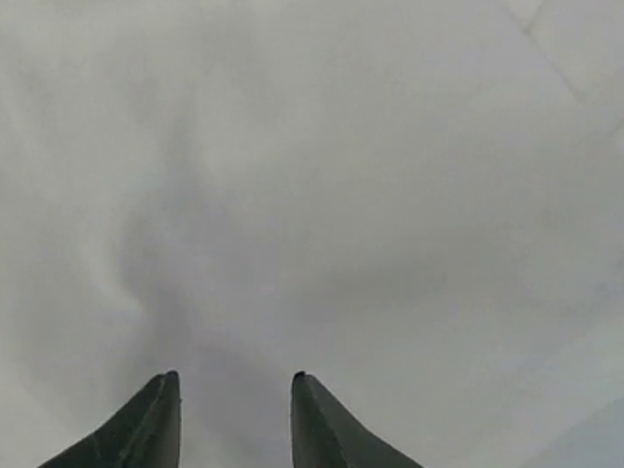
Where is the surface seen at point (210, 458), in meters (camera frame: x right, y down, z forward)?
(-0.031, 0.069, 0.203)

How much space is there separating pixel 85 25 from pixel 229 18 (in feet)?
0.12

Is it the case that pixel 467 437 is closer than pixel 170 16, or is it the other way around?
pixel 170 16

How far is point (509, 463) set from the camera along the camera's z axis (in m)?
0.20

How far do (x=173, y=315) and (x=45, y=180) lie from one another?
0.171 feet

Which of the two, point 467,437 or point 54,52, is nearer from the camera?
point 54,52

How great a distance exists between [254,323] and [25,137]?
0.08 metres

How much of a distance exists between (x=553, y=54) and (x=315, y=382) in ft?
0.34

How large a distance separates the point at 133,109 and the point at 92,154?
0.02 meters

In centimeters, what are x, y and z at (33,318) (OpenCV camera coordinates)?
(-8.3, 2.5, 19.4)

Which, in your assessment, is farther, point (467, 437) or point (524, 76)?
point (467, 437)

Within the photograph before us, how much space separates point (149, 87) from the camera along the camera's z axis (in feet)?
0.59

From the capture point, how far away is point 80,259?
19.0 centimetres

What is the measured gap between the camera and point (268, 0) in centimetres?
17.6

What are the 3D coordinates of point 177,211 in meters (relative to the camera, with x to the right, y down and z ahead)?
(-0.037, -0.006, 0.187)

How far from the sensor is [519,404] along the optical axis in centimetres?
19.8

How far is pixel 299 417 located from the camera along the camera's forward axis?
0.13 m

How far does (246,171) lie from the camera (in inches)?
7.28

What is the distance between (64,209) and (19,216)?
0.01m

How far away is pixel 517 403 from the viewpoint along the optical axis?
0.20m

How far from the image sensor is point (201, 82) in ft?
0.59
